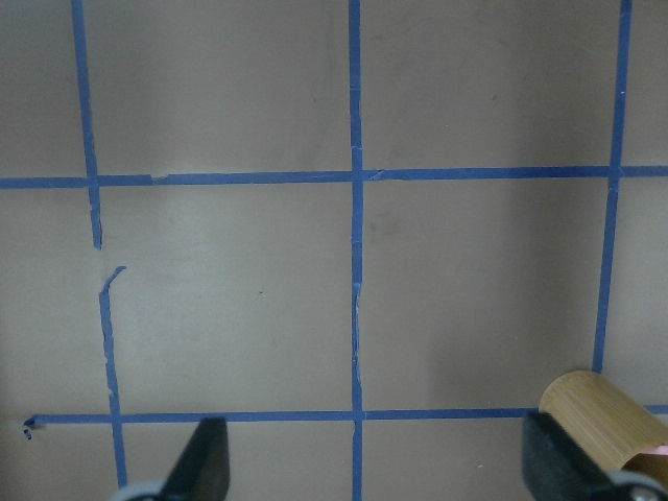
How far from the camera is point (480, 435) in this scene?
491 mm

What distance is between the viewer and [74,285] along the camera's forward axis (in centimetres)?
46.5

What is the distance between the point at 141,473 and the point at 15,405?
14.5 cm

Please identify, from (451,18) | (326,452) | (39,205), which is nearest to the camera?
(451,18)

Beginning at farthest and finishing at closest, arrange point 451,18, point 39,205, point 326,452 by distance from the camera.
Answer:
1. point 326,452
2. point 39,205
3. point 451,18

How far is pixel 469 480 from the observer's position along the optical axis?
1.642 ft

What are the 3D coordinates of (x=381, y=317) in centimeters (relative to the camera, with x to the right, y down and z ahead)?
(4.4, 6.5, 47.0)

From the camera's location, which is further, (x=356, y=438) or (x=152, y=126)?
(x=356, y=438)

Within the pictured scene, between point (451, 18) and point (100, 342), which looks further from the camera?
point (100, 342)

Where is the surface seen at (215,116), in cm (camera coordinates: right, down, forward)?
(-10.8, -12.1, 43.6)

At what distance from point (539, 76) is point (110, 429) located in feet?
1.75

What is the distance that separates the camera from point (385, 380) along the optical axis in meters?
0.48

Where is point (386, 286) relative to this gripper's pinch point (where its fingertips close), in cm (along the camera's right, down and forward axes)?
(3.7, -2.3, 30.4)

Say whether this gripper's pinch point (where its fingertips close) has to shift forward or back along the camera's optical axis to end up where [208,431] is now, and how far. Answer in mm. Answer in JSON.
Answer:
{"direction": "back", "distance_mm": 26}

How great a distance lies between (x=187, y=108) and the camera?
435 millimetres

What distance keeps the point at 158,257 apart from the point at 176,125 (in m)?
0.12

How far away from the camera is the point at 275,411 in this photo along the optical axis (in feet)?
1.60

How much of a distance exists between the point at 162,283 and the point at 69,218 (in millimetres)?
104

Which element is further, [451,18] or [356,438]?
[356,438]

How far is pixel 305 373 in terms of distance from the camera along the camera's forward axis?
0.48 metres

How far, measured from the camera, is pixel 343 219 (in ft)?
1.49

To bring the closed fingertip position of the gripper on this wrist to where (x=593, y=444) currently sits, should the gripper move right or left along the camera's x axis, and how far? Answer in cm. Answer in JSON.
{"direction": "right", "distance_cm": 19.6}

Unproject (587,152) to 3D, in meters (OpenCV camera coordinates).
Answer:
(0.228, -0.089, 0.441)

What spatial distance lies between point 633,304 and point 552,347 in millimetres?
86

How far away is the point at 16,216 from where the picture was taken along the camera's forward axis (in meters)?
0.45

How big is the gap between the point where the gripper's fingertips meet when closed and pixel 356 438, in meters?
0.36

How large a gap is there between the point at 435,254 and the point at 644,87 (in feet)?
0.77
